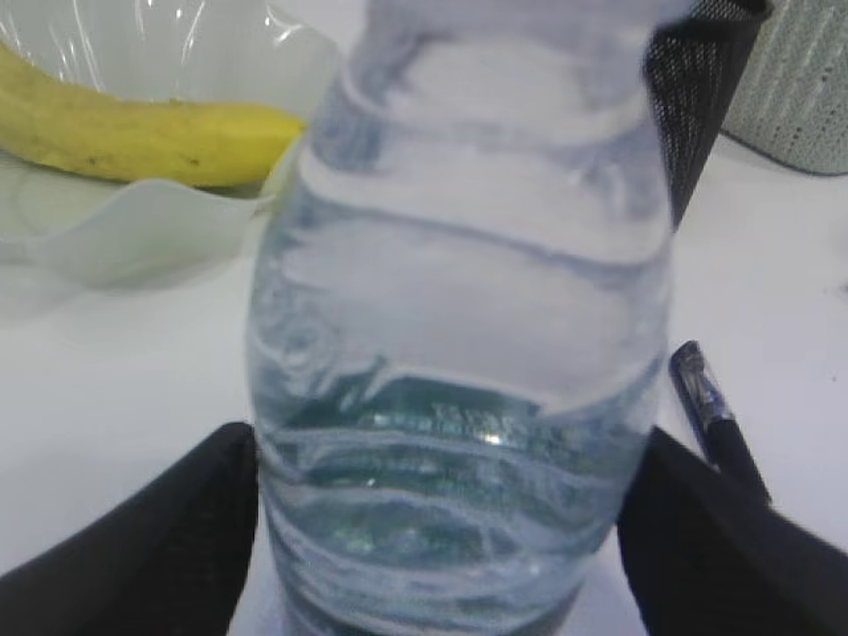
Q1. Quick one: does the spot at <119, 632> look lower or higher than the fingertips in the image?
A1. In the image, the spot at <119, 632> appears lower than the fingertips.

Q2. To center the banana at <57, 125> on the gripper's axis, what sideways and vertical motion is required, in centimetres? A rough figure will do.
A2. It's 17 centimetres to the left and 4 centimetres up.

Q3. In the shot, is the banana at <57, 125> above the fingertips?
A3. Yes.

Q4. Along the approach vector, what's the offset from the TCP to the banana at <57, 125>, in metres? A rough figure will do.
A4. 0.20 metres or so.

